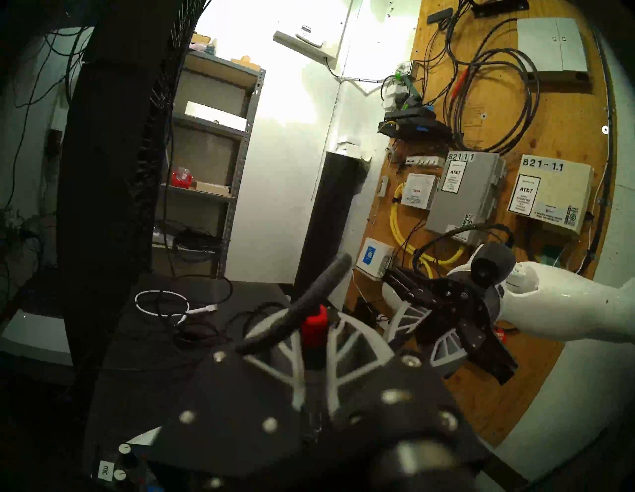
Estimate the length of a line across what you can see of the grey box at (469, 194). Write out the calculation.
True size ~ 24.3 cm
Opposite edges: (438, 184), (496, 203)
Size in pixels = sqrt((496 - 438)**2 + (203 - 184)**2) = 61 px
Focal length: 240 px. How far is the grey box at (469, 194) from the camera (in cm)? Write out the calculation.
Depth = focal length * true size / size in pixels = 240 * 24.3 / 61 = 95.6 cm
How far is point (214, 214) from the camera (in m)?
1.639
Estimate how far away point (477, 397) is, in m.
0.886
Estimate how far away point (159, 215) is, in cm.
147.0
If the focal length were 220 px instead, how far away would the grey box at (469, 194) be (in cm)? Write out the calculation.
Depth = focal length * true size / size in pixels = 220 * 24.3 / 61 = 87.6 cm
